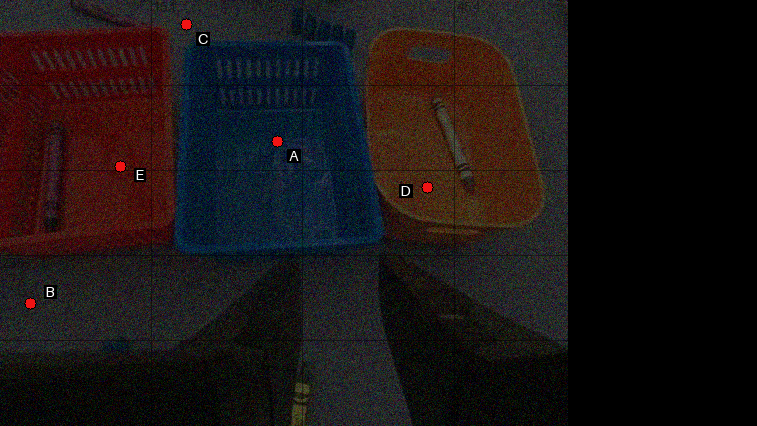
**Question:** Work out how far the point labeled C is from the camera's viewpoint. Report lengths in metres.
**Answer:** 0.350 metres

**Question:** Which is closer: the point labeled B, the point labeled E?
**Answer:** the point labeled B

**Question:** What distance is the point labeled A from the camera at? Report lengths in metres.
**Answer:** 0.298 metres

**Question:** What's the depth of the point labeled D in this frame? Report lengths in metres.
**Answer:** 0.285 metres

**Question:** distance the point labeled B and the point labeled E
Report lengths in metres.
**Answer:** 0.105 metres

